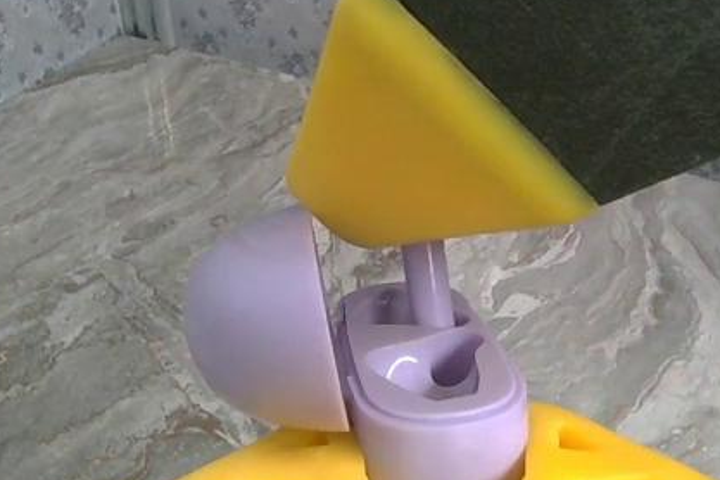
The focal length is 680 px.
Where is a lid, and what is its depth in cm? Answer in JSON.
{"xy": [256, 304], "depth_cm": 7.1}
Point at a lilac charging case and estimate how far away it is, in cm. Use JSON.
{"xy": [363, 387], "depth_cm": 7.6}
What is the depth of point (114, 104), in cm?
63.8
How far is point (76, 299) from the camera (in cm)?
44.6
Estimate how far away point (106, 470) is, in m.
0.356
